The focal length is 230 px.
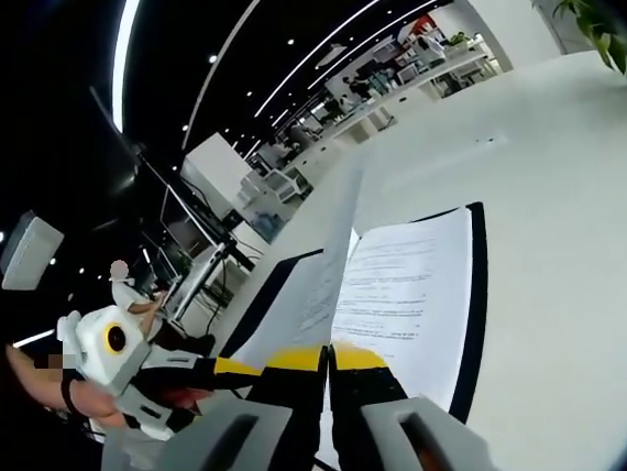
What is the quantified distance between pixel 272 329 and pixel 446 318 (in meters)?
0.28

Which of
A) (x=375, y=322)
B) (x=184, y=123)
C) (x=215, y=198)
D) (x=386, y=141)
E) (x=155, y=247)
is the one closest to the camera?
(x=375, y=322)

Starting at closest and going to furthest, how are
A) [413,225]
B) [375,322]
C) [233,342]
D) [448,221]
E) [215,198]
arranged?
[375,322] → [448,221] → [413,225] → [233,342] → [215,198]

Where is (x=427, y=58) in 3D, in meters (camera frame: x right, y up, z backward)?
(1.961, 3.177, -2.850)

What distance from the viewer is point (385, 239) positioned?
0.31 metres

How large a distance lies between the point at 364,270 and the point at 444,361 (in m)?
0.17

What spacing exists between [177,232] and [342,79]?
5563mm

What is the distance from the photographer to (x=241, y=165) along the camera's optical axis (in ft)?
15.12

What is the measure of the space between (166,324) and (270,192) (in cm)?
257.6

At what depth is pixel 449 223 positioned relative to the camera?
246 mm

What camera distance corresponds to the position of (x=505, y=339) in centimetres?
11.5

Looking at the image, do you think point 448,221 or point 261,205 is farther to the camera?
point 261,205

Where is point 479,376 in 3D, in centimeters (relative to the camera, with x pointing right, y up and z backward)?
(11.8, -10.0, -11.1)

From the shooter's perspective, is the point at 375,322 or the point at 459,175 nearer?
the point at 375,322

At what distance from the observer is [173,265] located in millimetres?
1356

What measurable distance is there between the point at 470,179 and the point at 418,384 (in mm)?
287

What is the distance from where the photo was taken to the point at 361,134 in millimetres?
2967

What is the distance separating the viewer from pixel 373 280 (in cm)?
26.8

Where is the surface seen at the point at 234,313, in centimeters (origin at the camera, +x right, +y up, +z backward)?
(-20.9, -20.3, -56.4)

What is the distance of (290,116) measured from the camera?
523.7 cm

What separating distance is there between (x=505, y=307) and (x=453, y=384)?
0.07 m

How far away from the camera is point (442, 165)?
1.206 ft

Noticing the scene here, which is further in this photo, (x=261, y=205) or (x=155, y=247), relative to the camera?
(x=261, y=205)
